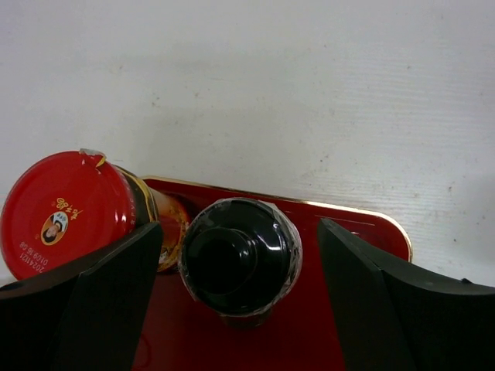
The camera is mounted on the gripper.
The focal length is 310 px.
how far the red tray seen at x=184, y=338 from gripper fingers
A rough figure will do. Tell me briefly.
152 mm.

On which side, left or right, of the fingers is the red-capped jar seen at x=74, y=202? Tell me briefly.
Left for the red-capped jar seen at x=74, y=202.

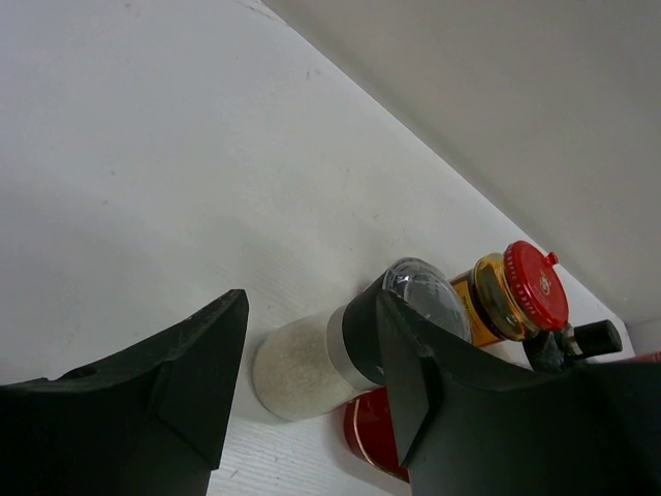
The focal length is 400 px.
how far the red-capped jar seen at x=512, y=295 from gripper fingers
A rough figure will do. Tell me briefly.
173 mm.

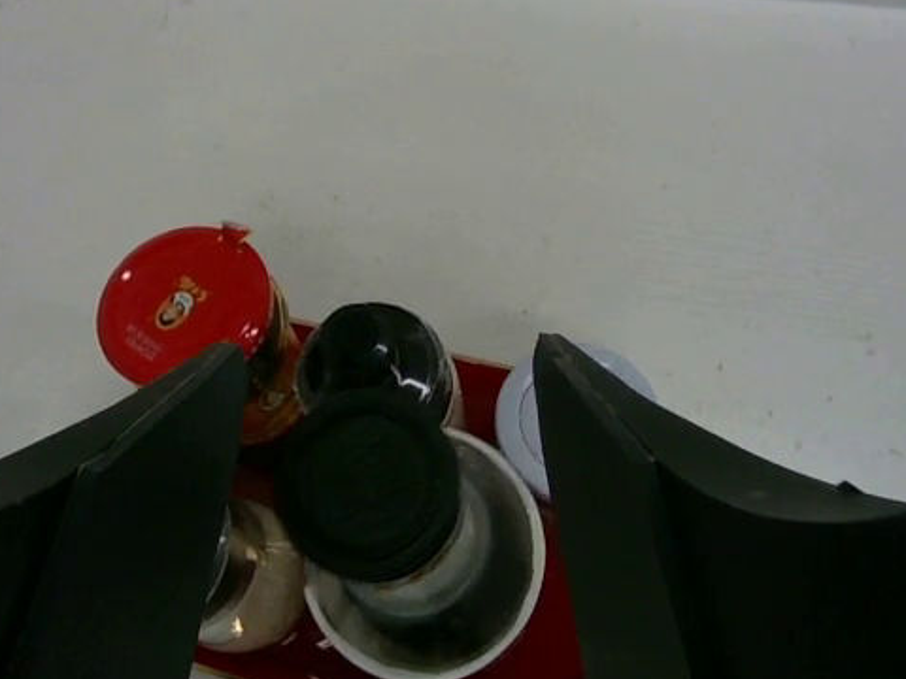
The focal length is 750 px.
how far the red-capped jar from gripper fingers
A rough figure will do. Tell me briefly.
145 mm.

